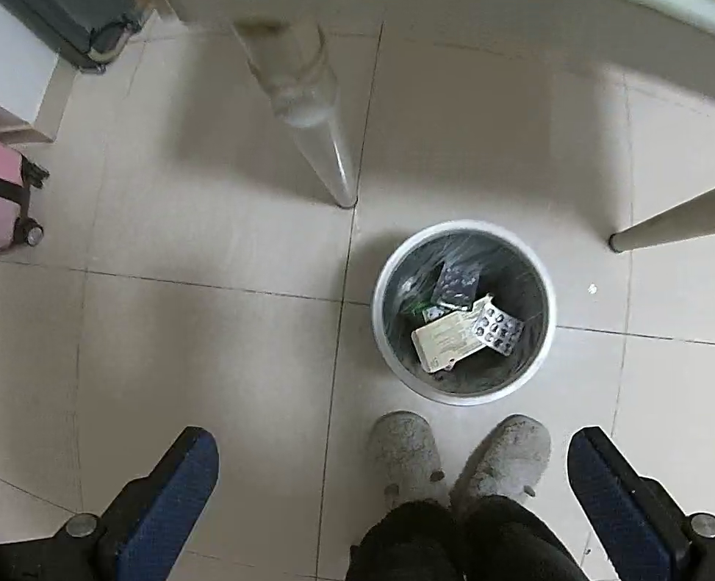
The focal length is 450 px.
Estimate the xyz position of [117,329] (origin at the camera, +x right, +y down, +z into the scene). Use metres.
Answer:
(-0.566, 0.087, 0.961)

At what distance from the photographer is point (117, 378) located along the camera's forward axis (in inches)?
37.45

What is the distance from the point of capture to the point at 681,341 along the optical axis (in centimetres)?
89.2

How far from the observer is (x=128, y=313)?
0.963m

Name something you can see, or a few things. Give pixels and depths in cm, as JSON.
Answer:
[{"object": "pale box", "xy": [446, 341], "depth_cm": 71.9}, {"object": "floor", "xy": [93, 333], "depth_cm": 96.4}]

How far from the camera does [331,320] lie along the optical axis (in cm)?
93.9

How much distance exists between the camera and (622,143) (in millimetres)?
933

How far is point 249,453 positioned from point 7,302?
0.807m

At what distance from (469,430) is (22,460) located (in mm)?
1191

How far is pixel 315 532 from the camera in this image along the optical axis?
90.1 centimetres

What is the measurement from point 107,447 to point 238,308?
19.46 inches

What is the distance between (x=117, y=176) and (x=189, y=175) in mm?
210

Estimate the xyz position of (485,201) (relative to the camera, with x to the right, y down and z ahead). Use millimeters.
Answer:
(274, -194, 943)

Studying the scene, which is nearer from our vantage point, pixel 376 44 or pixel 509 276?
pixel 509 276

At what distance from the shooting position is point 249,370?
3.082 feet

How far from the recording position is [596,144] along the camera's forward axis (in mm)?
937
